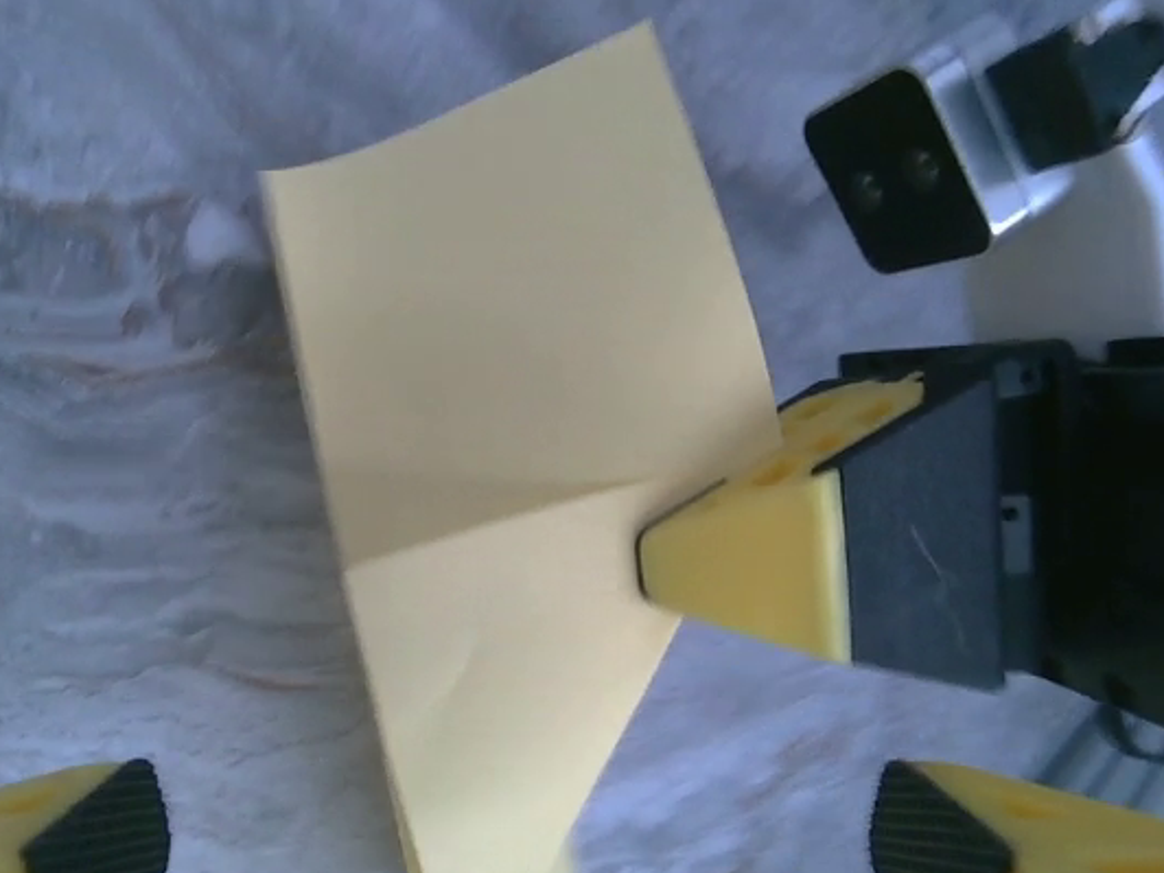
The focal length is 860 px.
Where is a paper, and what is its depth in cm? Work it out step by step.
Location: (495, 464)
Endpoints: (341, 566), (715, 482)
Span in pixels = sqrt((715 - 341)**2 + (566 - 482)**2) = 383 px
Real span ~ 7.4 cm
Distance from the camera = focal length * real span / span in pixels = 860 * 7.4 / 383 = 16.6 cm
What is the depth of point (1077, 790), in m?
0.474
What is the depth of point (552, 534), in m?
0.165
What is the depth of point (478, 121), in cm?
18.1
